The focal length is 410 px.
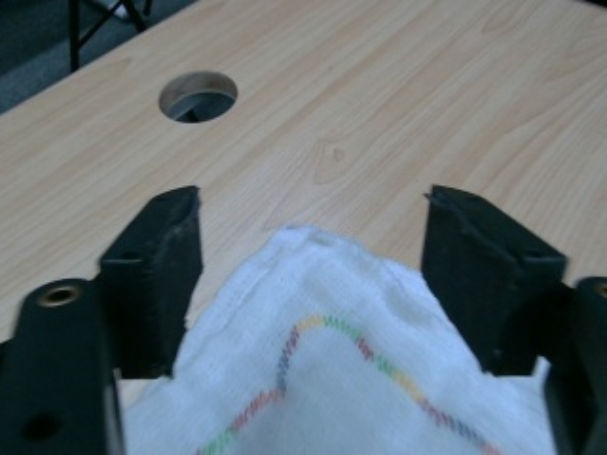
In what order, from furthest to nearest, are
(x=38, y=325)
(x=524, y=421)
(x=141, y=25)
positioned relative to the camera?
(x=141, y=25) > (x=524, y=421) > (x=38, y=325)

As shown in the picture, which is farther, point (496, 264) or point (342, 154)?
point (342, 154)

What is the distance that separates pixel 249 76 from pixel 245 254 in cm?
13.4

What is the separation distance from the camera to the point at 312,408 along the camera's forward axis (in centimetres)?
15.7

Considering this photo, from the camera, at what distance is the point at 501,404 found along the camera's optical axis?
15.8 centimetres

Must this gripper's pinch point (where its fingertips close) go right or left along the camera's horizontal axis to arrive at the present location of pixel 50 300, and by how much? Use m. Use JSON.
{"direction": "left", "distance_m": 0.044}

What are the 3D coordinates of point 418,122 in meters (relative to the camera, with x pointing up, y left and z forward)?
(0.062, -0.067, 0.244)

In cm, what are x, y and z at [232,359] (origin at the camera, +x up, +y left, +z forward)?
(-5.4, 2.9, 16.7)

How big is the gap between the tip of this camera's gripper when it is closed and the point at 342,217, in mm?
100

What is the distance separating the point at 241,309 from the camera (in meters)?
0.179

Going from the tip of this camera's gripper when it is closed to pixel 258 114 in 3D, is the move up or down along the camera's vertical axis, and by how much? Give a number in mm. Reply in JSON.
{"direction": "up", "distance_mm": 64}

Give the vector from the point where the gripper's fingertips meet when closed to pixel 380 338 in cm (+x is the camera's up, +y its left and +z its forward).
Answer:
(-5.1, -3.2, 6.5)

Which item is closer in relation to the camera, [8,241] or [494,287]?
[494,287]

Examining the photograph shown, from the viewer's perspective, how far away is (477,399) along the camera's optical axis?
16.0 cm

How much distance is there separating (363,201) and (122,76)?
0.605 feet

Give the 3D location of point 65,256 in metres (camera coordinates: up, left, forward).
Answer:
(-0.014, 0.115, 0.193)

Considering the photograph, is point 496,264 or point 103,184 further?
point 103,184

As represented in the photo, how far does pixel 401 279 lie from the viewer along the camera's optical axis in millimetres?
187

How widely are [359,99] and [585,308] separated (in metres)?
0.208

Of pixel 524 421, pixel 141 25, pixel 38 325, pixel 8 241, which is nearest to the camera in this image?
pixel 38 325

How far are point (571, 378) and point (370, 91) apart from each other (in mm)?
218

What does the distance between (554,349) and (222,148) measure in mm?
193

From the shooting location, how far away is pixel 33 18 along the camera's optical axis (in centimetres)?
152.2

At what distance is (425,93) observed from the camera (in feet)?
0.846

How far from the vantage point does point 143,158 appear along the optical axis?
9.00 inches

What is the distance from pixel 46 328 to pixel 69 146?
20.7 centimetres

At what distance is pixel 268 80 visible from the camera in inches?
10.46
